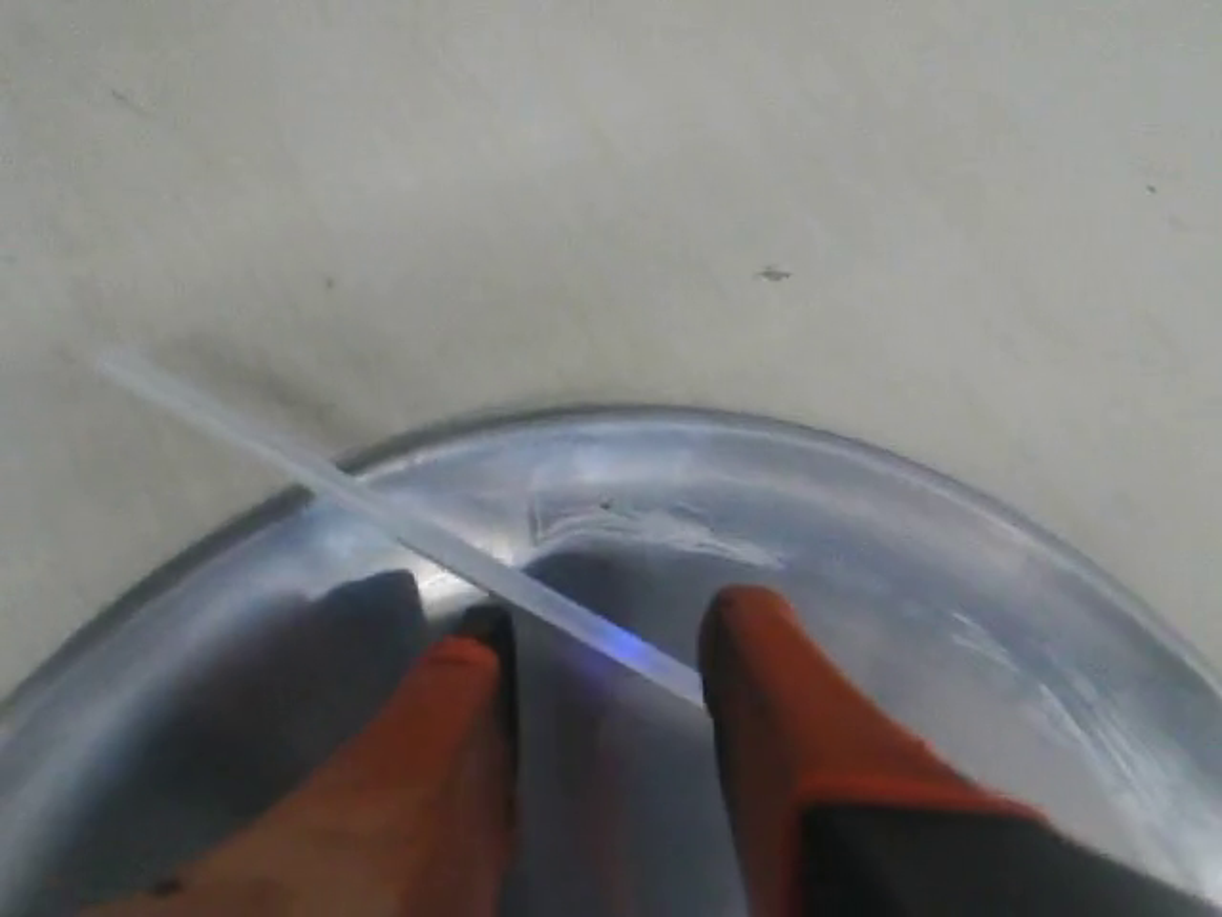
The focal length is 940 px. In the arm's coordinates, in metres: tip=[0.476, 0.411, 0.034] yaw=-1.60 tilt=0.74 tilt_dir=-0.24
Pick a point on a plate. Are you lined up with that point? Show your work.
Plate: at (858, 516)
Where the gripper would land, going straight down: (566, 708)
Error right in the image ≈ 0.054 m
Error up in the image ≈ 0.036 m
Image right, in the arm's axes = (cos(yaw), sin(yaw)) = (cos(-1.60), sin(-1.60)) = (-0.029, -1.000)
Image up, in the arm's axes = (-sin(yaw), cos(yaw)) = (1.000, -0.029)
Move = error right × image right + error up × image up = 0.054 × (-0.029, -1.000) + 0.036 × (1.000, -0.029) = (0.034, -0.055) m
New position = tip + move = (0.476, 0.411) + (0.034, -0.055) = (0.510, 0.356) m
Length of the move = √(0.034² + (-0.055)²) = 0.065 m
Lined up (within 0.02 m)? 0.065 ≥ 0.02, so no
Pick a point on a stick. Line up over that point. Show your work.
Stick: at (382, 516)
Where the gripper would land, going straight down: (566, 708)
Error right in the image ≈ -0.033 m
Error up in the image ≈ 0.030 m
Image right, in the arm's axes = (cos(yaw), sin(yaw)) = (cos(-1.60), sin(-1.60)) = (-0.029, -1.000)
Image up, in the arm's axes = (-sin(yaw), cos(yaw)) = (1.000, -0.029)
Move = error right × image right + error up × image up = -0.033 × (-0.029, -1.000) + 0.030 × (1.000, -0.029) = (0.031, 0.032) m
New position = tip + move = (0.476, 0.411) + (0.031, 0.032) = (0.507, 0.443) m
Length of the move = √(0.031² + 0.032²) = 0.045 m
Lined up already (within 0.02 m)? 0.045 ≥ 0.02, so no
